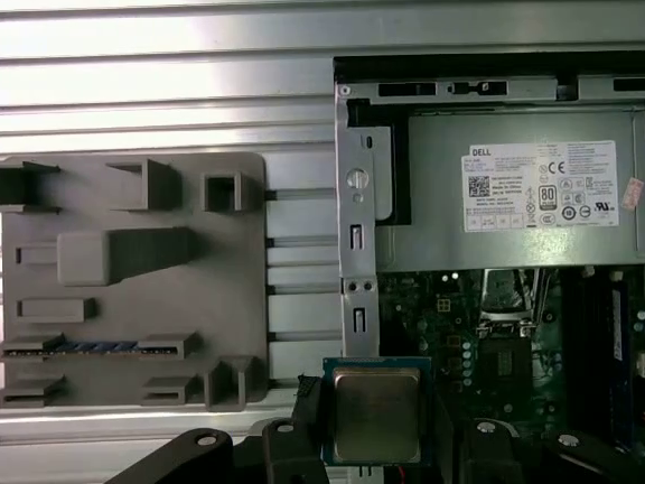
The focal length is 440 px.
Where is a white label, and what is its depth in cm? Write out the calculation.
Position in the image: (559, 184)
Opposite edges: (464, 189), (616, 182)
Size in the image = √((616 − 464)² + (189 − 182)²) = 152 px
Physical size ≈ 7.6 cm
Depth = focal length × physical size / size in the image = 440 × 7.6 / 152 = 22.0 cm
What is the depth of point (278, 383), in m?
0.37
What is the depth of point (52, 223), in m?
0.36
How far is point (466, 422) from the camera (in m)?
0.11
